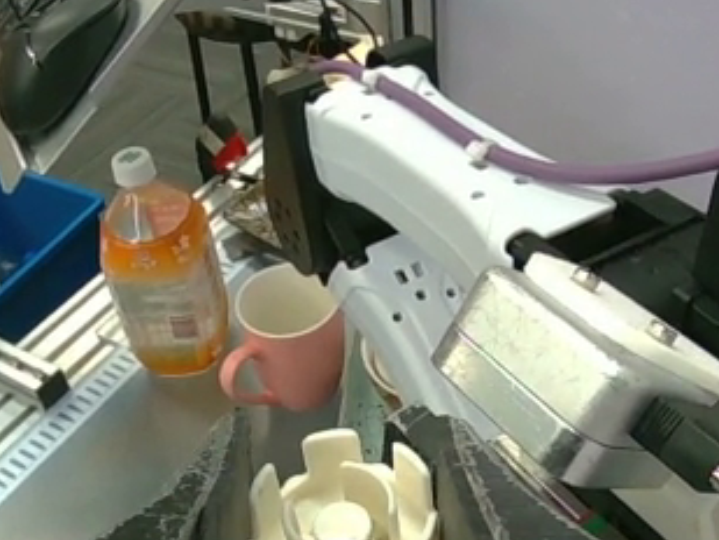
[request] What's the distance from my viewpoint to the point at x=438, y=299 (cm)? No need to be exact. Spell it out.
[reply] forty-nine centimetres
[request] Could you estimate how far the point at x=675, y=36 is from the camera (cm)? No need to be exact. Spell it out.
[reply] sixty centimetres
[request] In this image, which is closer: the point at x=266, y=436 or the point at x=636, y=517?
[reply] the point at x=636, y=517
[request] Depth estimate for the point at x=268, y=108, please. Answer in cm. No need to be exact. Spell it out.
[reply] forty-seven centimetres
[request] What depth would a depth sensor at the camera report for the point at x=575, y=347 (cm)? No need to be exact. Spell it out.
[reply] sixteen centimetres
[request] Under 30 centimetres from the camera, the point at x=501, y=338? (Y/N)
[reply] Y
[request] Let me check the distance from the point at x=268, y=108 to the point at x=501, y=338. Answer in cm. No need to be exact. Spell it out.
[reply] thirty-two centimetres
